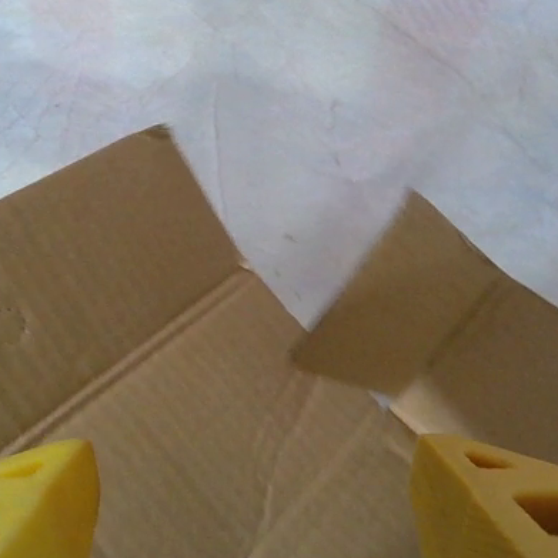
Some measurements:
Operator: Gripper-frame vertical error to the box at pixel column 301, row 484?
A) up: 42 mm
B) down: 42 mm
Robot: B
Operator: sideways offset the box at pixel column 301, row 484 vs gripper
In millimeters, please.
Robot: Right: 13 mm
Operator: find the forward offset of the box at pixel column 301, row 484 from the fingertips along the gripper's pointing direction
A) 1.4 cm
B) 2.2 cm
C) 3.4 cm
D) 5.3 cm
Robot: C
